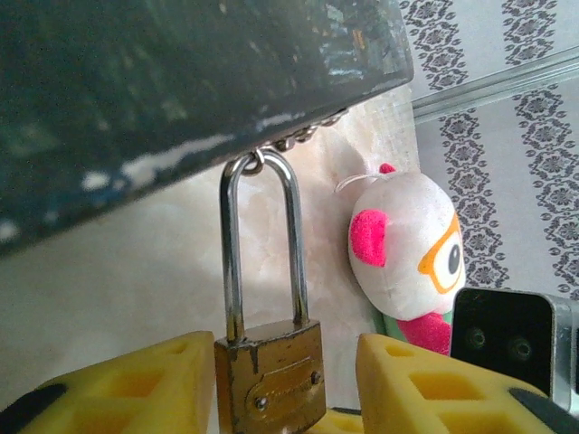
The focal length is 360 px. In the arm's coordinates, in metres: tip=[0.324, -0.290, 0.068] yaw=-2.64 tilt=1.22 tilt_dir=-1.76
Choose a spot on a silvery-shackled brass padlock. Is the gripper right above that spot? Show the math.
Silvery-shackled brass padlock: pixel (268, 365)
Spot straight below the gripper: (286, 349)
Error right in the picture ≈ -0.009 m
Error up in the picture ≈ -0.003 m
Picture right, in the arm's axes = (cos(yaw), sin(yaw)) = (cos(-2.64), sin(-2.64)) = (-0.877, -0.481)
Picture up, in the arm's axes = (-sin(yaw), cos(yaw)) = (0.481, -0.877)
Move = error right × picture right + error up × picture up = -0.009 × (-0.877, -0.481) + (-0.003) × (0.481, -0.877) = (0.006, 0.007) m
New position = tip + move = (0.324, -0.290) + (0.006, 0.007) = (0.330, -0.283) m
Length of the move = √(0.006² + 0.007²) = 0.009 m
Lined up (within 0.02 m)? 0.009 < 0.02, so yes
